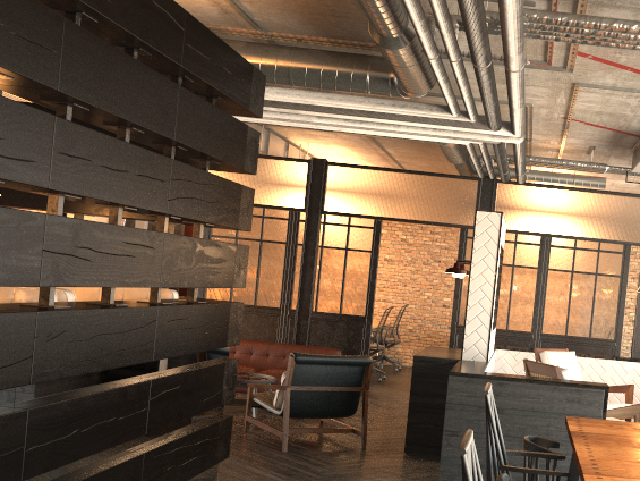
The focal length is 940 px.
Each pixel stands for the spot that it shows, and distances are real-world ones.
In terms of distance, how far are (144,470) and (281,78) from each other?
9.77 ft

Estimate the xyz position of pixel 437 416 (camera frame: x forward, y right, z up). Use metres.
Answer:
(7.99, 0.99, -1.50)

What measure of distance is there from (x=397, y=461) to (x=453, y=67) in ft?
11.3

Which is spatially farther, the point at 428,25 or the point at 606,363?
the point at 606,363

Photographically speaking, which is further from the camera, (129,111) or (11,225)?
(129,111)

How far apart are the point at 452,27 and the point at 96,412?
2495 mm

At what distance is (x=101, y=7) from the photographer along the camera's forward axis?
4453 mm

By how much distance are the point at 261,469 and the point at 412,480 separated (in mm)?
1087

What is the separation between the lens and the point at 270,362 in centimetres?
1067

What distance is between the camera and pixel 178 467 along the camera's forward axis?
5.81m

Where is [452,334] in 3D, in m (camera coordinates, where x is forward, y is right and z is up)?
(12.01, 1.67, -1.18)

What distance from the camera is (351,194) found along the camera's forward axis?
37.2 ft

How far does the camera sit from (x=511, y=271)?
39.1 ft

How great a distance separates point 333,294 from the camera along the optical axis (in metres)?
12.4

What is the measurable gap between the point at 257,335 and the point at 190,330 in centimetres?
678

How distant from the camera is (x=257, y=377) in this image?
975 centimetres

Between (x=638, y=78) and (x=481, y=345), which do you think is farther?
(x=481, y=345)

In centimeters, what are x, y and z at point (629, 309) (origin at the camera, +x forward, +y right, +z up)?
(1510, 509, -112)

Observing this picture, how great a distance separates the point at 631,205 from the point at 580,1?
19.5ft

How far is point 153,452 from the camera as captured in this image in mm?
5417

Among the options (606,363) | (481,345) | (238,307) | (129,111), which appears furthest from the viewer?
(606,363)

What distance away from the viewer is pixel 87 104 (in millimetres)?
4443

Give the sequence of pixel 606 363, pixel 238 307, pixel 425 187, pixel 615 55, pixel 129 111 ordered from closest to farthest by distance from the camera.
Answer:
pixel 129 111 → pixel 615 55 → pixel 238 307 → pixel 606 363 → pixel 425 187
